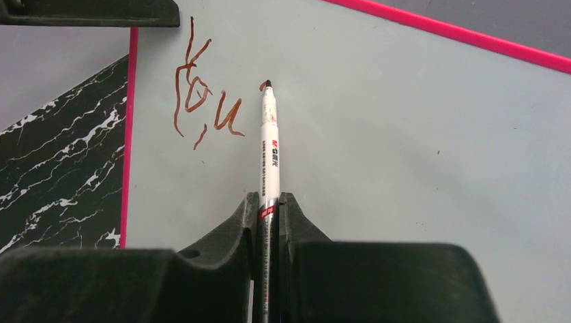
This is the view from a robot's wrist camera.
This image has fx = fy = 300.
(1) Is the white marker seen at 270,148 nearer the camera than the point at 286,216 is? True or false?
Solution: false
(2) distance camera the point at 17,178
Solution: 372 mm
(3) Can you tell how much farther the camera is from the point at 354,85 than from the point at 82,264?
Solution: 131 mm
(4) Looking at this photo, is the point at 443,229 or the point at 402,35 farther from where the picture was taken?
Solution: the point at 443,229
(5) Length of the straight line joining the point at 26,48 and the white marker seen at 270,148?
Solution: 484 mm
(6) Estimate how far from the lens the point at 26,48 is.
Solution: 422 mm
